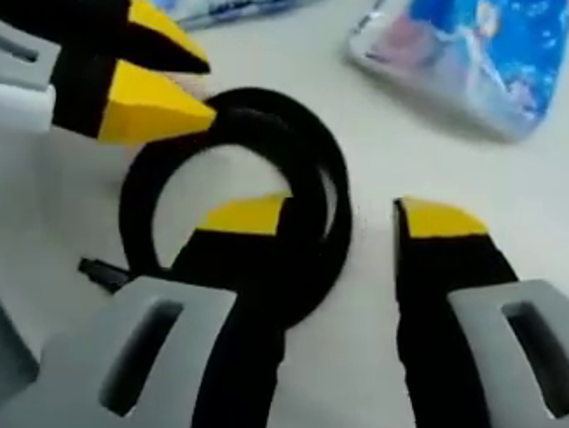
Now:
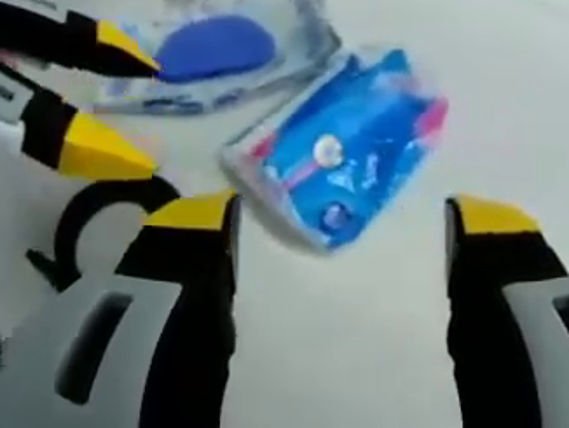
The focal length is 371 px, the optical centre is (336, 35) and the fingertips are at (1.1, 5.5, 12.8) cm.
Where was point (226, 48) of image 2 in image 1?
out of view
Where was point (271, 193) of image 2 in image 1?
[427, 78]
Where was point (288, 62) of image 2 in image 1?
out of view
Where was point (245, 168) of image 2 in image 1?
[386, 53]
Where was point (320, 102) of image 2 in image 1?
out of view
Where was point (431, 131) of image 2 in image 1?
out of view
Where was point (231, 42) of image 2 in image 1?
out of view
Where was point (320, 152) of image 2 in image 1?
[480, 19]
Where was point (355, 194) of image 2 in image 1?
[531, 63]
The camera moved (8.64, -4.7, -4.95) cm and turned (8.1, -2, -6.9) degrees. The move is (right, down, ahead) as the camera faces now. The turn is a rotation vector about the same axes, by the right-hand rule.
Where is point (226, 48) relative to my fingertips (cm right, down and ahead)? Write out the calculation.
Same point in image 1: out of view, so can't triangulate
Depth: about 30.9 cm
Right of the camera: about -9.5 cm
Down from the camera: about 1.1 cm
Offset = (right, down, depth) - fingertips = (-9.5, 1.1, 30.9) - (1.1, 5.5, 12.8) = (-10.6, -4.4, 18.1) cm
Is that point where the fingertips would close? no
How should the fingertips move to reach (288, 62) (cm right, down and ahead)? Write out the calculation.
Same point in image 1: out of view, so can't triangulate
Depth: about 29.5 cm
Right of the camera = (x - centre x) * depth / focal length = (288 - 336) * 29.5 / 371 = -3.8 cm
Down from the camera = (y - centre y) * depth / focal length = (62 - 35) * 29.5 / 371 = 2.1 cm
Offset = (right, down, depth) - fingertips = (-3.8, 2.1, 29.5) - (1.1, 5.5, 12.8) = (-4.9, -3.4, 16.7) cm
Is that point where the fingertips would close? no
